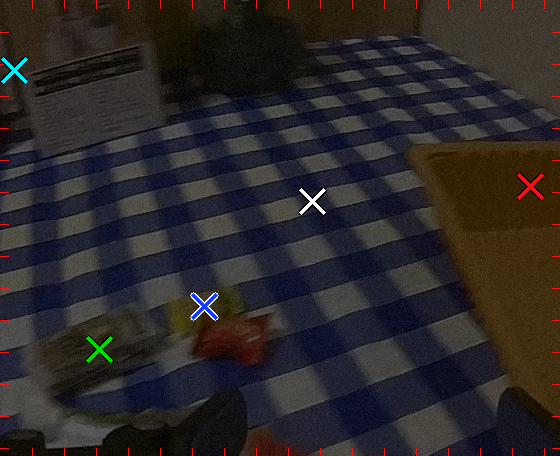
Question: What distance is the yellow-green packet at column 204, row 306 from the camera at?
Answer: 361 mm from the camera.

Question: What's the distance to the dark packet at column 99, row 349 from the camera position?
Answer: It's about 326 mm away.

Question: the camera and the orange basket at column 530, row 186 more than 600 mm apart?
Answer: No

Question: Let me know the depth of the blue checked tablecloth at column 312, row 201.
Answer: Somewhere near 468 mm.

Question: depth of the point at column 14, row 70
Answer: It's 507 mm away.

